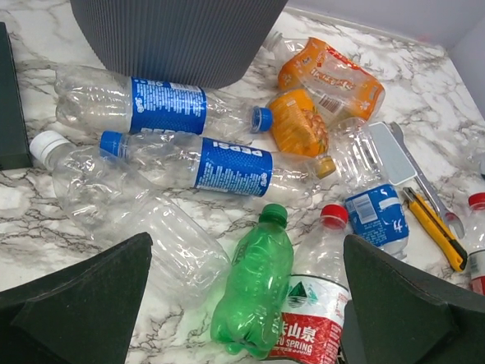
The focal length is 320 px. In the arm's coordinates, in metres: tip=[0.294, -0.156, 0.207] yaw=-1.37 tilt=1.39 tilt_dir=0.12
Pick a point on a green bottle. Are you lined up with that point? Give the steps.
Green bottle: pixel (247, 315)
Spot straight below the gripper: (174, 309)
Offset right in the picture ≈ 0.049 m
Offset up in the picture ≈ -0.012 m
Picture right, in the arm's axes = (cos(yaw), sin(yaw)) = (cos(-1.37), sin(-1.37)) = (0.199, -0.980)
Picture up, in the arm's axes = (-sin(yaw), cos(yaw)) = (0.980, 0.199)
Move = offset right × picture right + offset up × picture up = 0.049 × (0.199, -0.980) + (-0.012) × (0.980, 0.199) = (-0.002, -0.050) m
Target = tip + move = (0.294, -0.156) + (-0.002, -0.050) = (0.292, -0.206) m
Length of the move = √((-0.002)² + (-0.050)²) = 0.050 m
Lined up (within 0.02 m)? 0.050 ≥ 0.02, so no
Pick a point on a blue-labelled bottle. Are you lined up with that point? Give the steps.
Blue-labelled bottle: pixel (99, 100)
Spot straight below the gripper: (174, 309)
Offset right in the picture ≈ -0.105 m
Offset up in the picture ≈ 0.178 m
Picture right, in the arm's axes = (cos(yaw), sin(yaw)) = (cos(-1.37), sin(-1.37)) = (0.199, -0.980)
Picture up, in the arm's axes = (-sin(yaw), cos(yaw)) = (0.980, 0.199)
Move = offset right × picture right + offset up × picture up = -0.105 × (0.199, -0.980) + 0.178 × (0.980, 0.199) = (0.154, 0.138) m
Target = tip + move = (0.294, -0.156) + (0.154, 0.138) = (0.448, -0.018) m
Length of the move = √(0.154² + 0.138²) = 0.207 m
Lined up (within 0.02 m)? 0.207 ≥ 0.02, so no
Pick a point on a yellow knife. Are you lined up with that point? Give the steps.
Yellow knife: pixel (431, 222)
Spot straight below the gripper: (174, 309)
Offset right in the picture ≈ 0.356 m
Offset up in the picture ≈ 0.143 m
Picture right, in the arm's axes = (cos(yaw), sin(yaw)) = (cos(-1.37), sin(-1.37)) = (0.199, -0.980)
Picture up, in the arm's axes = (-sin(yaw), cos(yaw)) = (0.980, 0.199)
Move = offset right × picture right + offset up × picture up = 0.356 × (0.199, -0.980) + 0.143 × (0.980, 0.199) = (0.211, -0.320) m
Target = tip + move = (0.294, -0.156) + (0.211, -0.320) = (0.505, -0.476) m
Length of the move = √(0.211² + (-0.320)²) = 0.383 m
Lined up (within 0.02 m)? 0.383 ≥ 0.02, so no
